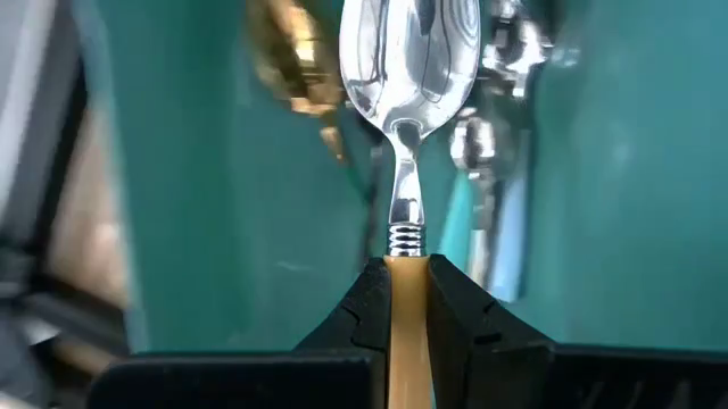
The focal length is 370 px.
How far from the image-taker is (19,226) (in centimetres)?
20.2

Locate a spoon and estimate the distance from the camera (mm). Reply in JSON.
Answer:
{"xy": [406, 68], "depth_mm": 106}

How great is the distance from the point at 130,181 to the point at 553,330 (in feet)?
0.720

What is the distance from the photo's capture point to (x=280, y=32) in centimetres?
15.0

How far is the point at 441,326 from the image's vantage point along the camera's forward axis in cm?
7.4

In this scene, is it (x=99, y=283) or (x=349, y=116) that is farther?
(x=99, y=283)

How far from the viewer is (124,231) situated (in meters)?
0.131

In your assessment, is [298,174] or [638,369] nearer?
[638,369]

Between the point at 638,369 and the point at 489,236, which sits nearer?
the point at 638,369

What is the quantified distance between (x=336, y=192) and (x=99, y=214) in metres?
0.136

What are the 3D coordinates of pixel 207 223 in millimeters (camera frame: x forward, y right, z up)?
(177, -77, -7)

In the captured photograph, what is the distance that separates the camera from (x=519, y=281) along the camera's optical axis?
201 millimetres

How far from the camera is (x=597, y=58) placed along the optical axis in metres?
0.175

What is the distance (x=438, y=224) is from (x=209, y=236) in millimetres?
117

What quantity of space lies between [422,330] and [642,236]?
166mm

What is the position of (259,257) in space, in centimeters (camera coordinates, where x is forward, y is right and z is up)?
(20.9, -6.1, -2.8)

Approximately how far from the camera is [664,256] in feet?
0.630

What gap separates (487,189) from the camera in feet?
0.630
